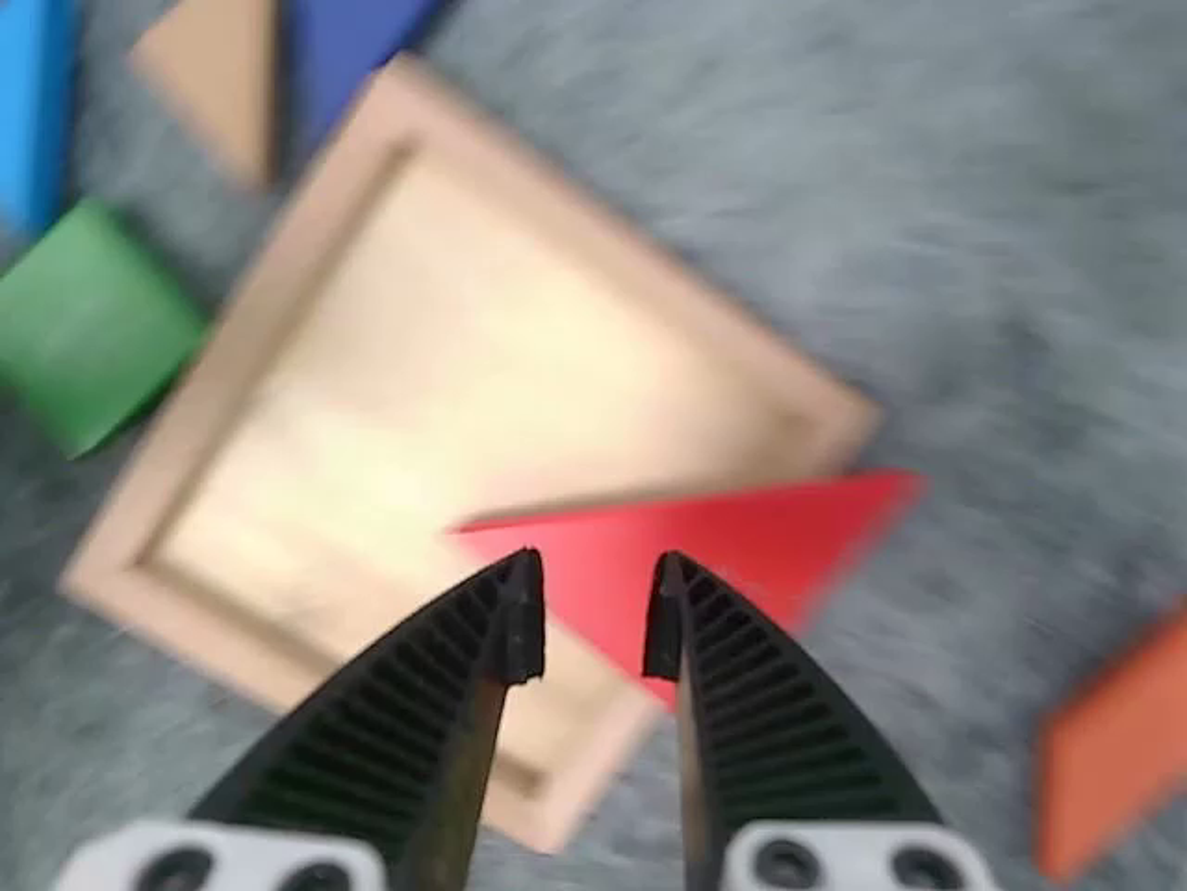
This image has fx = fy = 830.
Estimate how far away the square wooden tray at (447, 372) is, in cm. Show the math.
Physical span ≈ 12.6 cm
Edges: (280, 712), (637, 235)
Apparent span = √((637 - 280)² + (712 - 235)²) = 596 px
Distance from the camera = focal length · physical span / apparent span = 830 · 12.6 / 596 = 17.5 cm
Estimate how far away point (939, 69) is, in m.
0.172
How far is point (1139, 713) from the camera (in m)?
0.186
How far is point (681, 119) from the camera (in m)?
0.172
